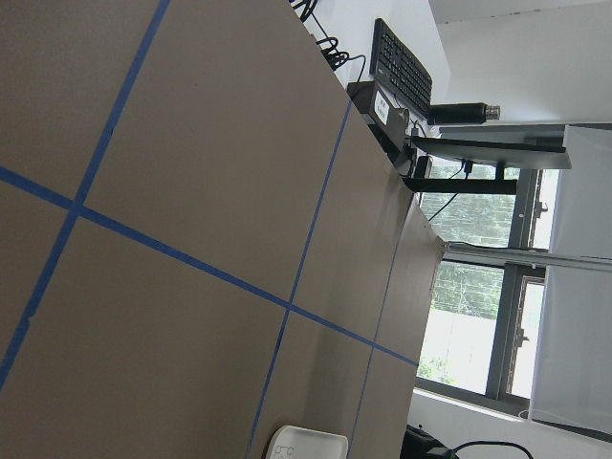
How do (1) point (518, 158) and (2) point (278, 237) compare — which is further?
(1) point (518, 158)

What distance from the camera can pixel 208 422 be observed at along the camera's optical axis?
58.6 cm

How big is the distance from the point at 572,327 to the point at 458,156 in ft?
5.617

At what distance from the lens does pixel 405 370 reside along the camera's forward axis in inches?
49.61

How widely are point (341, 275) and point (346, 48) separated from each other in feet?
1.661

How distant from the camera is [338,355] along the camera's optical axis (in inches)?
35.15

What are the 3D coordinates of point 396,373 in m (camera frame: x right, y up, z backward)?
(0.242, -0.381, -1.191)

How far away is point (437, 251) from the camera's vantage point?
1.400m

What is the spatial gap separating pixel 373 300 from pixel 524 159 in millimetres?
480

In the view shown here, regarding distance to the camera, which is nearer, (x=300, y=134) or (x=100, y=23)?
(x=100, y=23)

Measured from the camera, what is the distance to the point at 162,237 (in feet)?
1.612

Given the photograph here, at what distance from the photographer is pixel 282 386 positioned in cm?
72.8

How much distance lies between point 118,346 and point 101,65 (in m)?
0.277

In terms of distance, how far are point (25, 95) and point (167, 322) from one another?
272mm

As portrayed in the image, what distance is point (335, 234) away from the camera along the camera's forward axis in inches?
32.55

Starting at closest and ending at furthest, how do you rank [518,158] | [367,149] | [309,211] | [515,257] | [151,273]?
[151,273] < [309,211] < [367,149] < [518,158] < [515,257]

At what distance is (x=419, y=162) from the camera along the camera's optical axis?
1400 millimetres

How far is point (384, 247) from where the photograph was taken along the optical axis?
1034 mm

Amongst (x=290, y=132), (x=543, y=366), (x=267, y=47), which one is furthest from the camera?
(x=543, y=366)

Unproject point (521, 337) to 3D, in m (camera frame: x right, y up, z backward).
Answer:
(1.233, -0.605, -2.537)

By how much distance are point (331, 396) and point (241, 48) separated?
0.658 m

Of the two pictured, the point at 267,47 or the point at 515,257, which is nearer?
the point at 267,47

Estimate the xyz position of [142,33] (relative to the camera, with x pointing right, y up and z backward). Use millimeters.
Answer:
(-164, 198, -445)
